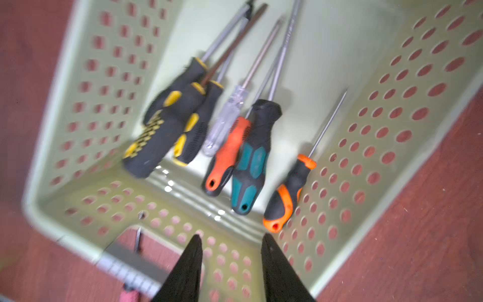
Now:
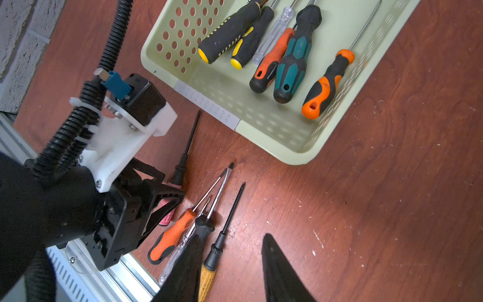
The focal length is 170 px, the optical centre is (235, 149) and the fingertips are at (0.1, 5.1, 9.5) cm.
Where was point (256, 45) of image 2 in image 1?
[203, 137]
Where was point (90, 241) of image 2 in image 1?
out of view
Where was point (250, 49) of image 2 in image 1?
[196, 146]
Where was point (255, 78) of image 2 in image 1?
[207, 188]
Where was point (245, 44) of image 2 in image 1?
[189, 142]
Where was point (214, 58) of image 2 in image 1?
[150, 172]
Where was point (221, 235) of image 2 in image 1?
out of view
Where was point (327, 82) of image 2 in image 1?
[290, 202]
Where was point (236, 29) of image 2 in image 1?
[174, 134]
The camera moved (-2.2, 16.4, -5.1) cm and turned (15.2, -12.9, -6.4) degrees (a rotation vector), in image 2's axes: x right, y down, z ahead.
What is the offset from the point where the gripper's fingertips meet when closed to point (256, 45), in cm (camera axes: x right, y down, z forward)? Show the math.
Same point in image 1: (203, 137)
Lens distortion: small
With the camera's turn undone = (203, 137) rotated by (-15.2, 12.9, 6.4) degrees = (241, 181)
Disparity in y = 181 - 45 = 136 px
Pixels from centre = 181 - 149 = 32 px
Depth = (focal length * move down - pixels from centre * move ahead) / disparity = (170 * 16.4 - 32 * (-5.1)) / 136 = (2788 - (-163.2)) / 136 = 2951.2 / 136 = 21.7 cm
Right of the camera: about 2.7 cm
Down from the camera: about -12.4 cm
Offset = (right, down, depth) - fingertips = (2.7, -12.4, 21.7) - (0.1, 5.1, 9.5) = (2.6, -17.5, 12.2) cm
Is that point where the fingertips would close? no
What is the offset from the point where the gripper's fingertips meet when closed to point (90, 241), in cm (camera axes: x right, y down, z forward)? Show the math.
Same point in image 1: out of view, so can't triangulate
Depth: about 15.0 cm
Right of the camera: about -12.8 cm
Down from the camera: about 7.7 cm
Offset = (right, down, depth) - fingertips = (-12.8, 7.7, 15.0) - (0.1, 5.1, 9.5) = (-12.9, 2.6, 5.5) cm
Is that point where the fingertips would close? no
